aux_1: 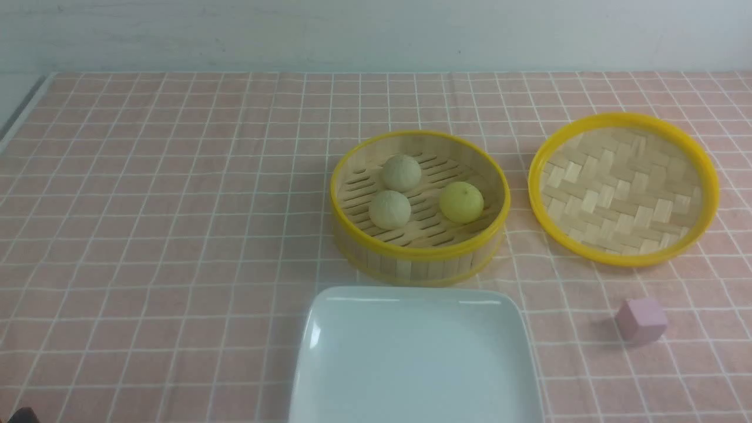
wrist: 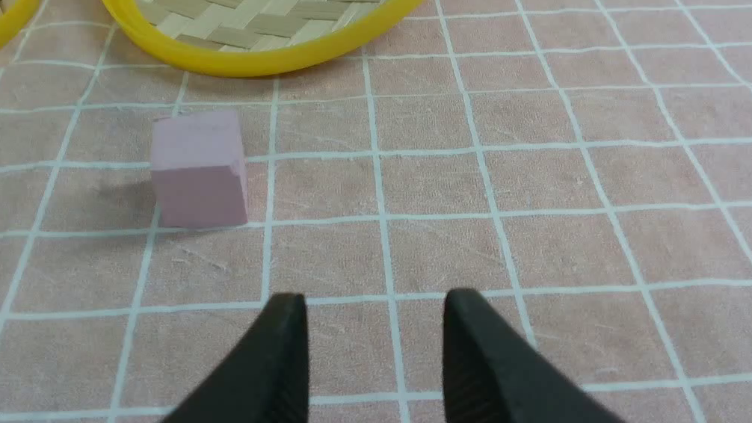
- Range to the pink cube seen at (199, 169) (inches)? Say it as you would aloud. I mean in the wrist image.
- ten inches
